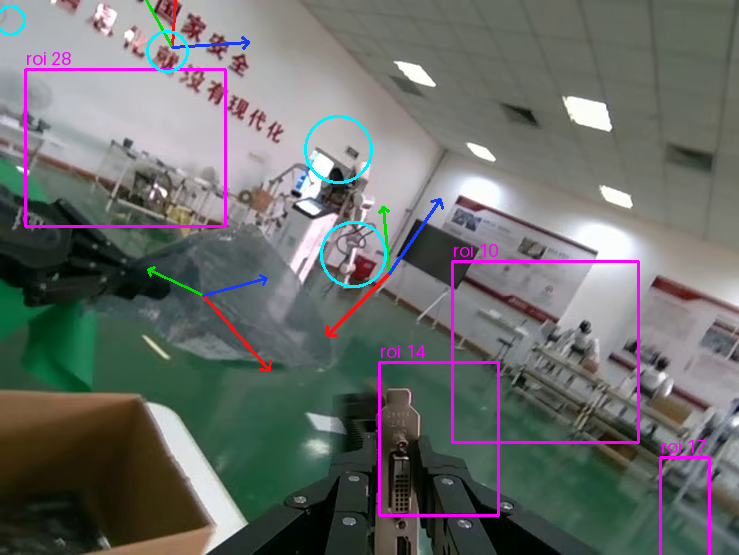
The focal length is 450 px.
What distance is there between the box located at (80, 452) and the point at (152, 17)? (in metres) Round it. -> 6.6
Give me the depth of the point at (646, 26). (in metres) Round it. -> 3.7
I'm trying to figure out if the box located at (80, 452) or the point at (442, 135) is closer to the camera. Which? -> box located at (80, 452)
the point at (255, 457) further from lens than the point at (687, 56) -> nope
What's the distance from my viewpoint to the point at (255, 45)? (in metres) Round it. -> 6.5
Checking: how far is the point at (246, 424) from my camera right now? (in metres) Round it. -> 2.4
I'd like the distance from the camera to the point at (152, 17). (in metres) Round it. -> 5.7
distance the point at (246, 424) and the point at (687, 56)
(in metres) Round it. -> 4.5
